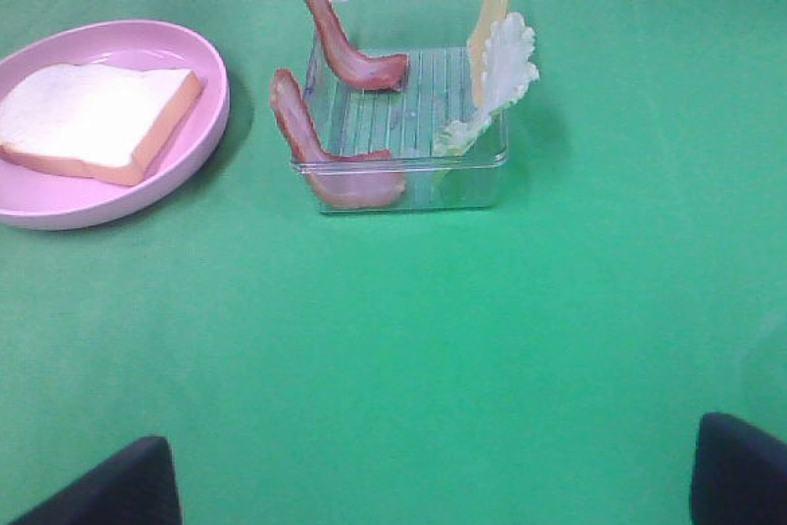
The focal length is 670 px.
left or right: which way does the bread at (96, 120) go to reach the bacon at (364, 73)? Right
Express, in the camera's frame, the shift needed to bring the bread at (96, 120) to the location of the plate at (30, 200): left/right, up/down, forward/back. Left by 0.039 m, down by 0.058 m, back by 0.012 m
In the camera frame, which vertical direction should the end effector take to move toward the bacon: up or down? Up
